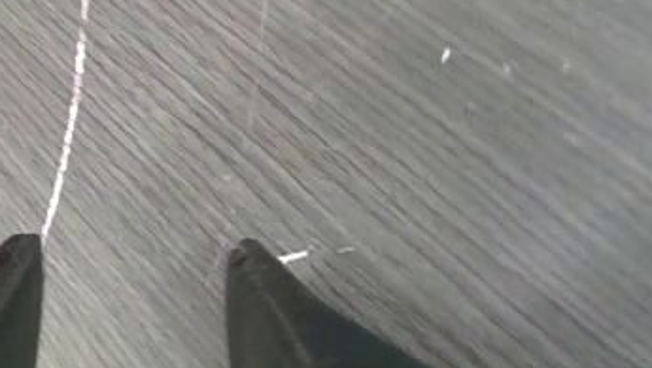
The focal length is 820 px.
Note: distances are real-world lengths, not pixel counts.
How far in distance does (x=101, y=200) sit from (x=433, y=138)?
0.279 feet

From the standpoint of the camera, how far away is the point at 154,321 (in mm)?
198

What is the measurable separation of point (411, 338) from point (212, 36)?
0.089 metres

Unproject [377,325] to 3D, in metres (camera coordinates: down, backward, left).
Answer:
(0.031, -0.185, -0.010)

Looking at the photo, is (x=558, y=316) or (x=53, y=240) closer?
(x=558, y=316)

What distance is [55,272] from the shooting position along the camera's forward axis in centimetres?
20.8

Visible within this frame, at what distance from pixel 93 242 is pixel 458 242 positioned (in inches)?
3.55

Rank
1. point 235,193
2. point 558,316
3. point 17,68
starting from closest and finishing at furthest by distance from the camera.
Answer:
point 558,316 < point 235,193 < point 17,68

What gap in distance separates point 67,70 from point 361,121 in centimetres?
8.5

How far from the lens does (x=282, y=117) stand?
0.660 feet

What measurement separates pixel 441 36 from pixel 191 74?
6.2cm

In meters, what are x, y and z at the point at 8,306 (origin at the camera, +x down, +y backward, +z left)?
(0.016, -0.102, 0.041)

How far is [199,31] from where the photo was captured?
212 millimetres

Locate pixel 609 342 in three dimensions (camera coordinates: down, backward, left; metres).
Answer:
(0.031, -0.174, -0.053)

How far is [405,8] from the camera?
0.199 metres

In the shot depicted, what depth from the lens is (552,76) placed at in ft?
0.614

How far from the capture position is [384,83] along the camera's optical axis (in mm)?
196

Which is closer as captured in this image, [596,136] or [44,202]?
[596,136]

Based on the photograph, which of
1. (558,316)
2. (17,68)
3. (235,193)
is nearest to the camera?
(558,316)

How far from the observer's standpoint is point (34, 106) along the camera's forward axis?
221 mm

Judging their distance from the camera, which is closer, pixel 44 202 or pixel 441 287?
pixel 441 287

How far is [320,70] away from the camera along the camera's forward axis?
201 millimetres
